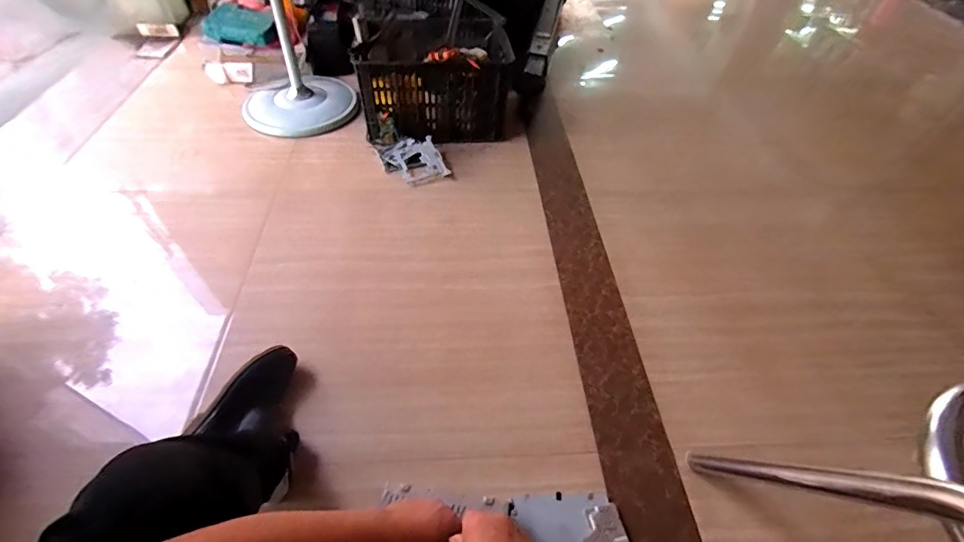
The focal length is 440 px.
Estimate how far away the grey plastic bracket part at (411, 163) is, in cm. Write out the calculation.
Edges: (386, 171), (436, 146)
Real size ≈ 18.3 cm
Size in pixels = √((436 - 386)² + (171 - 146)²) = 56 px
Depth = focal length × real size / size in pixels = 440 × 18.3 / 56 = 143.8 cm
